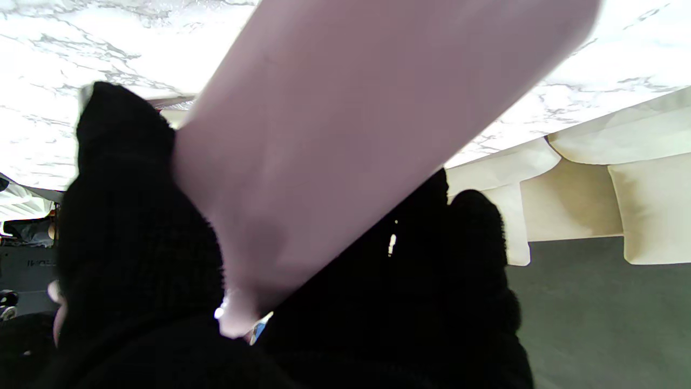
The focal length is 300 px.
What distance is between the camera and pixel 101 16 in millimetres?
218

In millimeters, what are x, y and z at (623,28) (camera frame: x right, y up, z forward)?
(213, 134, 216)

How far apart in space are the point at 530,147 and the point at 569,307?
0.874 feet

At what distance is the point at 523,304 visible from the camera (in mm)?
495

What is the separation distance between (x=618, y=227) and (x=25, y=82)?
29.93 inches

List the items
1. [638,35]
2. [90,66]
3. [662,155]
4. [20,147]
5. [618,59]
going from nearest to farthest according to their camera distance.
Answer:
[638,35]
[618,59]
[90,66]
[662,155]
[20,147]

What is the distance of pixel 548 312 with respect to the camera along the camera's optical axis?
468mm

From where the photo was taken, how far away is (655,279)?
0.39 meters

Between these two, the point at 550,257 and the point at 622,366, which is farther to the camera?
the point at 550,257

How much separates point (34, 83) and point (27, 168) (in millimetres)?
413

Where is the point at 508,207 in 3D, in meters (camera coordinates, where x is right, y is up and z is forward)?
(0.312, -0.002, 0.542)

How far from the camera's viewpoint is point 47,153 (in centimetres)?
49.4

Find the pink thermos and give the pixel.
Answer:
(351, 134)

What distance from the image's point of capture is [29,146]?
0.47 metres

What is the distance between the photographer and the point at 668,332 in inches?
14.67

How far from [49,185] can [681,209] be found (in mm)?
1173

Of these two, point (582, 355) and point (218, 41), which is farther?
point (582, 355)

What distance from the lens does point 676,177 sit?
1.261 ft
